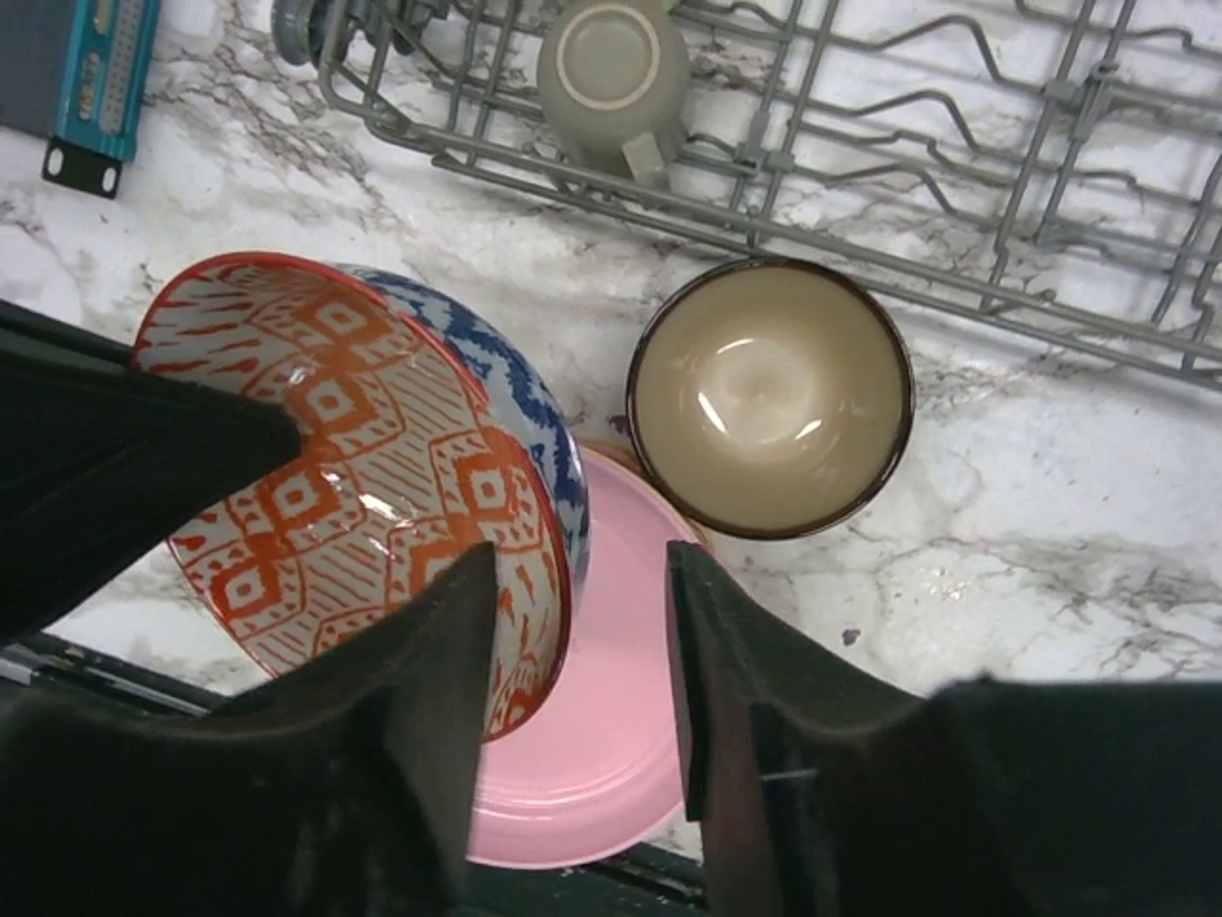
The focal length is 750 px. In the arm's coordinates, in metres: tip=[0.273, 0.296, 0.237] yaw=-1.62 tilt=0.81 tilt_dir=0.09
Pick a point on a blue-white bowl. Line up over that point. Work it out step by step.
Blue-white bowl: at (524, 405)
Going straight down, the gripper lands at: (587, 562)
Offset right in the image ≈ -0.009 m
Offset up in the image ≈ 0.031 m
Image right, in the arm's axes = (cos(yaw), sin(yaw)) = (cos(-1.62), sin(-1.62)) = (-0.049, -0.999)
Image up, in the arm's axes = (-sin(yaw), cos(yaw)) = (0.999, -0.049)
Move = offset right × image right + offset up × image up = -0.009 × (-0.049, -0.999) + 0.031 × (0.999, -0.049) = (0.031, 0.007) m
Goal = tip + move = (0.273, 0.296) + (0.031, 0.007) = (0.304, 0.303) m
Distance to move = √(0.031² + 0.007²) = 0.032 m
Lined up to begin with (within 0.02 m)? 0.032 ≥ 0.02, so no
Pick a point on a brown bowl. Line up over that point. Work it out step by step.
Brown bowl: at (770, 377)
Going straight down, the gripper lands at: (587, 562)
Offset right in the image ≈ 0.044 m
Offset up in the image ≈ 0.045 m
Image right, in the arm's axes = (cos(yaw), sin(yaw)) = (cos(-1.62), sin(-1.62)) = (-0.049, -0.999)
Image up, in the arm's axes = (-sin(yaw), cos(yaw)) = (0.999, -0.049)
Move = offset right × image right + offset up × image up = 0.044 × (-0.049, -0.999) + 0.045 × (0.999, -0.049) = (0.043, -0.046) m
Goal = tip + move = (0.273, 0.296) + (0.043, -0.046) = (0.316, 0.250) m
Distance to move = √(0.043² + (-0.046)²) = 0.063 m
Lined up to begin with (within 0.02 m)? 0.063 ≥ 0.02, so no
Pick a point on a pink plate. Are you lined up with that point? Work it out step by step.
Pink plate: at (579, 784)
Going straight down, the gripper lands at: (587, 562)
Offset right in the image ≈ -0.043 m
Offset up in the image ≈ -0.139 m
Image right, in the arm's axes = (cos(yaw), sin(yaw)) = (cos(-1.62), sin(-1.62)) = (-0.049, -0.999)
Image up, in the arm's axes = (-sin(yaw), cos(yaw)) = (0.999, -0.049)
Move = offset right × image right + offset up × image up = -0.043 × (-0.049, -0.999) + (-0.139) × (0.999, -0.049) = (-0.137, 0.050) m
Goal = tip + move = (0.273, 0.296) + (-0.137, 0.050) = (0.136, 0.346) m
Distance to move = √((-0.137)² + 0.050²) = 0.146 m
Lined up (within 0.02 m)? 0.146 ≥ 0.02, so no
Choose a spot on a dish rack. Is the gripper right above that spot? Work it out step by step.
Dish rack: at (986, 153)
Going straight down, the gripper lands at: (587, 562)
Offset right in the image ≈ 0.138 m
Offset up in the image ≈ 0.140 m
Image right, in the arm's axes = (cos(yaw), sin(yaw)) = (cos(-1.62), sin(-1.62)) = (-0.049, -0.999)
Image up, in the arm's axes = (-sin(yaw), cos(yaw)) = (0.999, -0.049)
Move = offset right × image right + offset up × image up = 0.138 × (-0.049, -0.999) + 0.140 × (0.999, -0.049) = (0.133, -0.145) m
Goal = tip + move = (0.273, 0.296) + (0.133, -0.145) = (0.406, 0.151) m
Distance to move = √(0.133² + (-0.145)²) = 0.197 m
Lined up (within 0.02 m)? 0.197 ≥ 0.02, so no
